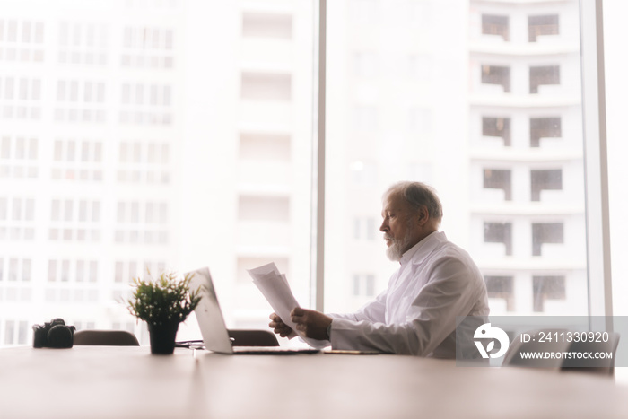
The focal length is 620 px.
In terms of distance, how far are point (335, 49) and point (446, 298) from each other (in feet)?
9.14

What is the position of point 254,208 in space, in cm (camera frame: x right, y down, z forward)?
(-44, -1, 454)

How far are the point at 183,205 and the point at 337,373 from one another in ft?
11.0

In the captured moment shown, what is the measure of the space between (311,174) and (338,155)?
251 mm

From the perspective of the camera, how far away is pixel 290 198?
4.57 meters

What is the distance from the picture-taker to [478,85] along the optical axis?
15.4 feet

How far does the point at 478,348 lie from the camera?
2.45 m

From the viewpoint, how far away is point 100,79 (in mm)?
4426

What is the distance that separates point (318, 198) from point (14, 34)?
2456 millimetres

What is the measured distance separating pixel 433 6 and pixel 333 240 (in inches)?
75.9

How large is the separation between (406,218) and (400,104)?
6.72ft

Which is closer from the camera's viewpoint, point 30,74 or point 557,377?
point 557,377

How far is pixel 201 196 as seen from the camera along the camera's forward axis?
4.44 m

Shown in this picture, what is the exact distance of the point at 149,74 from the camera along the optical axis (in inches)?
175

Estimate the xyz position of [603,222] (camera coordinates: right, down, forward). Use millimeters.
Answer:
(2163, 94, 4629)

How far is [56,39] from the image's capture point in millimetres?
4418

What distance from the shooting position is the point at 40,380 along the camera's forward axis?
1054 mm

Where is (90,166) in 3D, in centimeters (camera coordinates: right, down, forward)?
(-158, -30, 438)

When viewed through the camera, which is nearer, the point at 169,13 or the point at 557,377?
the point at 557,377

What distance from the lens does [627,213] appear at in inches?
183
